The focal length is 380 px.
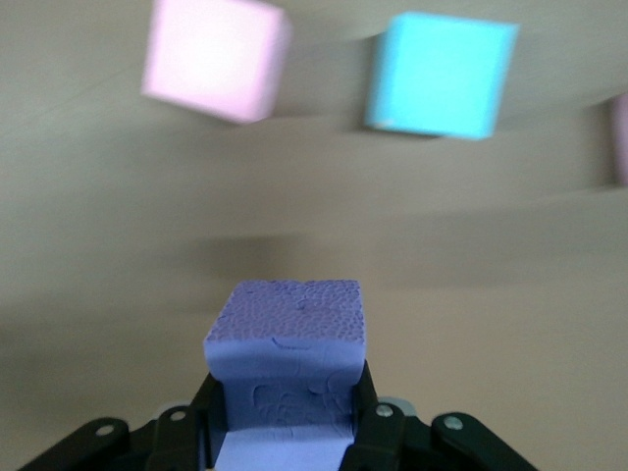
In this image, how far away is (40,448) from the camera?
1.262 feet

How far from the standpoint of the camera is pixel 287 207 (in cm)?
29.2

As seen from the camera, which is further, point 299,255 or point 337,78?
point 299,255

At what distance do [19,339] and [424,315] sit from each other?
14.25 inches

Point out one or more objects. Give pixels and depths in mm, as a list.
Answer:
- purple block [287,347]: 130 mm

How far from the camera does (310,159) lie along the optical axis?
0.918 feet

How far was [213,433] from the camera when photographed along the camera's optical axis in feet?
0.411

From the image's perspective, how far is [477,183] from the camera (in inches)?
11.05

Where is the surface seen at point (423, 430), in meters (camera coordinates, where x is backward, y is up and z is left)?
(-0.113, -0.058, -0.032)

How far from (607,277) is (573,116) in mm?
133

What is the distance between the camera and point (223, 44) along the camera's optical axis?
0.667 feet

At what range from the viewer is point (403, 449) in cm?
10.3

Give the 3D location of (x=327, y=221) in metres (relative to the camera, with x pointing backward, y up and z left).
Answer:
(-0.294, 0.012, -0.008)

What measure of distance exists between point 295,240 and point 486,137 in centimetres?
15.9

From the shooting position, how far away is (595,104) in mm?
260

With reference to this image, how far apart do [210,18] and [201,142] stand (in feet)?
0.316

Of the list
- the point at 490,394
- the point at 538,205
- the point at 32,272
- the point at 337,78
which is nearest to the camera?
the point at 337,78

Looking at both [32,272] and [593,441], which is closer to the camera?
[32,272]
